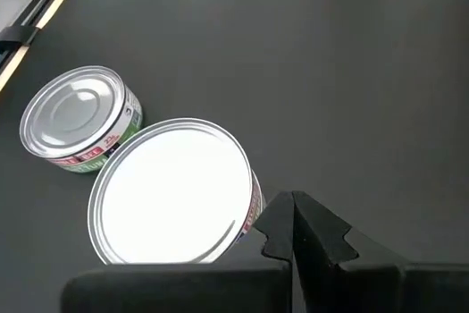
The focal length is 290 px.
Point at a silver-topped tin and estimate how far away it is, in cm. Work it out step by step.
Pixel: (81, 117)
Edge pixels: (42, 157), (120, 78)
Span in the image = √((120 - 42)² + (157 - 78)²) = 111 px
Real span ≈ 8.1 cm
Depth = focal length × real span / span in the image = 290 × 8.1 / 111 = 21.2 cm
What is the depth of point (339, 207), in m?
0.19
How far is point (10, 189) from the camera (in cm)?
23.9
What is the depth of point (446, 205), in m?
0.18
